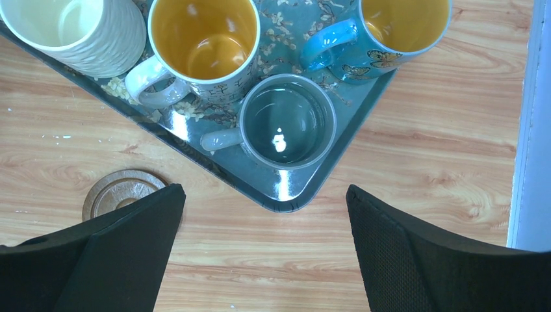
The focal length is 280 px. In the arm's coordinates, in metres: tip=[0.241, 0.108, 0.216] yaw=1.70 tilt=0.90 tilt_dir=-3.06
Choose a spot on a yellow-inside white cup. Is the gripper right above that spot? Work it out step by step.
Yellow-inside white cup: at (203, 42)
Where the gripper would land: (257, 174)
Gap right in the picture ~ -0.064 m
Gap up in the picture ~ 0.152 m
Picture right, in the arm's axes = (cos(yaw), sin(yaw)) = (cos(1.70), sin(1.70)) = (-0.129, 0.992)
Picture up, in the arm's axes = (-sin(yaw), cos(yaw)) = (-0.992, -0.129)
Move = gap right * picture right + gap up * picture up = -0.064 * (-0.129, 0.992) + 0.152 * (-0.992, -0.129) = (-0.143, -0.083) m
Goal = tip + move = (0.241, 0.108) + (-0.143, -0.083) = (0.098, 0.025) m
Distance to move = sqrt((-0.143)**2 + (-0.083)**2) = 0.165 m
Lined up (within 0.02 m)? 0.165 >= 0.02, so no
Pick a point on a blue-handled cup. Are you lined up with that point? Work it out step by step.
Blue-handled cup: at (390, 29)
Where the gripper would land: (257, 174)
Gap right in the picture ~ 0.148 m
Gap up in the picture ~ 0.165 m
Picture right, in the arm's axes = (cos(yaw), sin(yaw)) = (cos(1.70), sin(1.70)) = (-0.129, 0.992)
Picture up, in the arm's axes = (-sin(yaw), cos(yaw)) = (-0.992, -0.129)
Move = gap right * picture right + gap up * picture up = 0.148 * (-0.129, 0.992) + 0.165 * (-0.992, -0.129) = (-0.183, 0.126) m
Goal = tip + move = (0.241, 0.108) + (-0.183, 0.126) = (0.058, 0.234) m
Distance to move = sqrt((-0.183)**2 + 0.126**2) = 0.222 m
Lined up (within 0.02 m)? 0.222 >= 0.02, so no
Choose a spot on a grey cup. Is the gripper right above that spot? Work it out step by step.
Grey cup: at (288, 123)
Where the gripper would land: (257, 174)
Gap right in the picture ~ 0.037 m
Gap up in the picture ~ 0.063 m
Picture right, in the arm's axes = (cos(yaw), sin(yaw)) = (cos(1.70), sin(1.70)) = (-0.129, 0.992)
Picture up, in the arm's axes = (-sin(yaw), cos(yaw)) = (-0.992, -0.129)
Move = gap right * picture right + gap up * picture up = 0.037 * (-0.129, 0.992) + 0.063 * (-0.992, -0.129) = (-0.067, 0.029) m
Goal = tip + move = (0.241, 0.108) + (-0.067, 0.029) = (0.174, 0.137) m
Distance to move = sqrt((-0.067)**2 + 0.029**2) = 0.073 m
Lined up (within 0.02 m)? 0.073 >= 0.02, so no
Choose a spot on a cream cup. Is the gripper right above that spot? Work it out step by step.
Cream cup: at (71, 29)
Where the gripper would land: (257, 174)
Gap right in the picture ~ -0.212 m
Gap up in the picture ~ 0.164 m
Picture right, in the arm's axes = (cos(yaw), sin(yaw)) = (cos(1.70), sin(1.70)) = (-0.129, 0.992)
Picture up, in the arm's axes = (-sin(yaw), cos(yaw)) = (-0.992, -0.129)
Move = gap right * picture right + gap up * picture up = -0.212 * (-0.129, 0.992) + 0.164 * (-0.992, -0.129) = (-0.135, -0.231) m
Goal = tip + move = (0.241, 0.108) + (-0.135, -0.231) = (0.106, -0.123) m
Distance to move = sqrt((-0.135)**2 + (-0.231)**2) = 0.268 m
Lined up (within 0.02 m)? 0.268 >= 0.02, so no
